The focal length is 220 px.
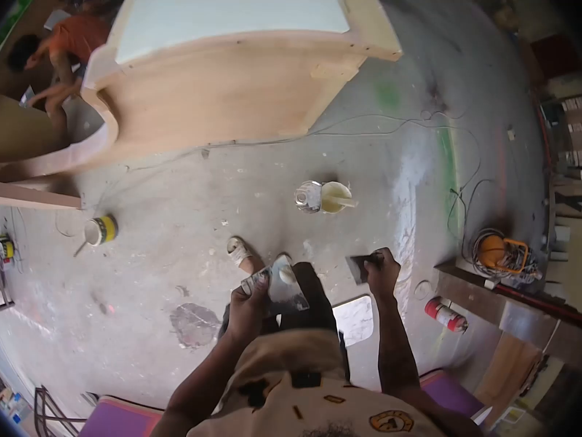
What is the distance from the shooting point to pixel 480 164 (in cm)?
139.3

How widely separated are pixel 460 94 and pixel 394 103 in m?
0.876

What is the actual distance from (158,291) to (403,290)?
162.7cm

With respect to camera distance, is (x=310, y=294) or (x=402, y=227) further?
(x=402, y=227)

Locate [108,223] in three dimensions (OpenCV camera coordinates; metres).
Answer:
(-1.135, 0.036, 1.049)

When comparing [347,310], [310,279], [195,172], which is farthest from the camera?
[347,310]

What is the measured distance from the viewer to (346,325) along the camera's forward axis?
1295 mm

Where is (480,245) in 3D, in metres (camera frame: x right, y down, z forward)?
(1.572, 0.226, 1.342)

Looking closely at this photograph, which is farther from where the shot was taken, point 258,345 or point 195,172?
point 195,172

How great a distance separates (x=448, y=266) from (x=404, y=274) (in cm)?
45.2

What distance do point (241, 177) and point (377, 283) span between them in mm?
921

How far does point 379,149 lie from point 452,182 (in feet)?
2.372

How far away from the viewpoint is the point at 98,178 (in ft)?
3.247

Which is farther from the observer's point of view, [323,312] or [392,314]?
[323,312]

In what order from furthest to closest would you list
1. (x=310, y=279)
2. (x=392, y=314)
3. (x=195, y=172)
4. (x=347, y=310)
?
(x=347, y=310) > (x=195, y=172) > (x=310, y=279) > (x=392, y=314)

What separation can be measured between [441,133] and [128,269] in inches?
93.48

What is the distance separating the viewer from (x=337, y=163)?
49.42 inches

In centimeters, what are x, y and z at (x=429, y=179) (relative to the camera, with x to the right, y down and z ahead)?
(99.8, -27.4, 136.1)

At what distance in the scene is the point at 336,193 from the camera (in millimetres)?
1103

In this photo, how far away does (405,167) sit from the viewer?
1311 millimetres

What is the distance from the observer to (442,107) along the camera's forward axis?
1310 millimetres

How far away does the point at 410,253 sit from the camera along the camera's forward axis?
1.371 meters

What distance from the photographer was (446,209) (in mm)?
1381
